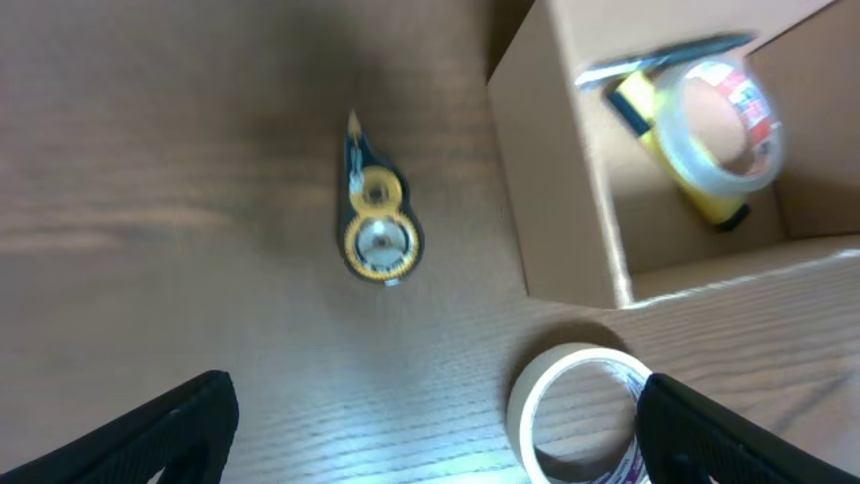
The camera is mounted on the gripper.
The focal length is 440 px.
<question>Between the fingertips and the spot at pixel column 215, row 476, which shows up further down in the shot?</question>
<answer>The spot at pixel column 215, row 476.</answer>
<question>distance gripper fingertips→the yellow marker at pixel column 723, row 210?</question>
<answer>About 25.6cm.</answer>
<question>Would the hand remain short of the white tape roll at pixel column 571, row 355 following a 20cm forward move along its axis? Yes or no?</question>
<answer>No.</answer>
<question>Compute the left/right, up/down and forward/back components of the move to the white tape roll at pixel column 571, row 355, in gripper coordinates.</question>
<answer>7.7cm right, then 8.9cm down, then 11.7cm forward.</answer>
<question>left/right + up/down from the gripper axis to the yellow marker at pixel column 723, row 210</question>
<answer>18.0cm right, then 2.8cm down.</answer>
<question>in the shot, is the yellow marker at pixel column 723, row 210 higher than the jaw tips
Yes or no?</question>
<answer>Yes.</answer>
